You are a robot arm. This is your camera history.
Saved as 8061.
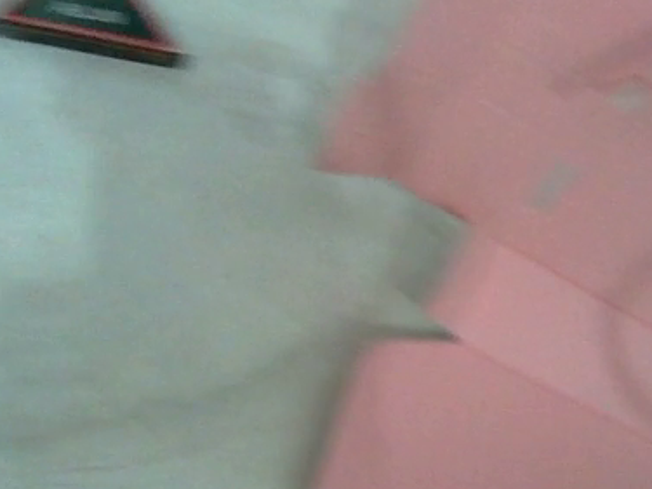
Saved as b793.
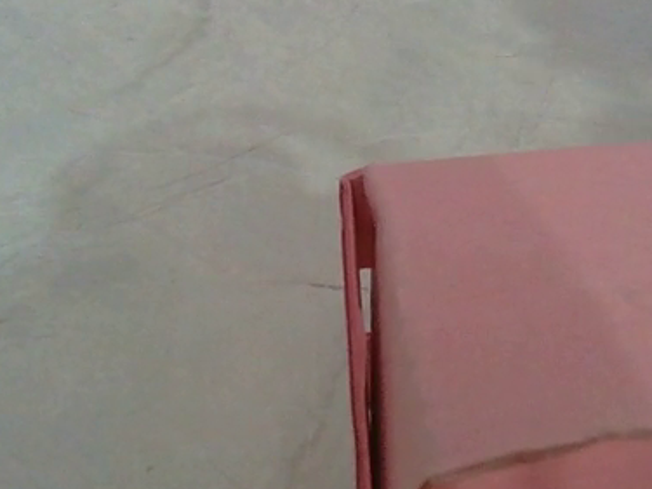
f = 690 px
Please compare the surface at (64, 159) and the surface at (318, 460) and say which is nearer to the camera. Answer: The closer one is the surface at (318, 460).
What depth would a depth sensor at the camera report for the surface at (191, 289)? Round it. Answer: That's 8 inches.
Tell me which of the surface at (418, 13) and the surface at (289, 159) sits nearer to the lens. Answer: I'd say the surface at (289, 159).
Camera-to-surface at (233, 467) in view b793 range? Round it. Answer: The surface at (233, 467) in view b793 sits about 7 inches away.
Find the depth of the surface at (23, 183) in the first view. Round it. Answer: Somewhere near 9 inches.
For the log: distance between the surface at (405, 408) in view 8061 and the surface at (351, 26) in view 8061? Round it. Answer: Around 7 inches, point to point.
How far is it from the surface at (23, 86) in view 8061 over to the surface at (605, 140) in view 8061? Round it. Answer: The distance is about 8 inches.
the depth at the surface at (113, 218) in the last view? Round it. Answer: Around 8 inches.
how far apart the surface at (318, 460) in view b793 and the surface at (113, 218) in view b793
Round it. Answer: Somewhere around 4 inches.
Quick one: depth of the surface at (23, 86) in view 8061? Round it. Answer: The camera is 10 inches from the surface at (23, 86) in view 8061.
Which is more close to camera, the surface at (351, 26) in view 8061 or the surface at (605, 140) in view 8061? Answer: The nearer one is the surface at (605, 140) in view 8061.
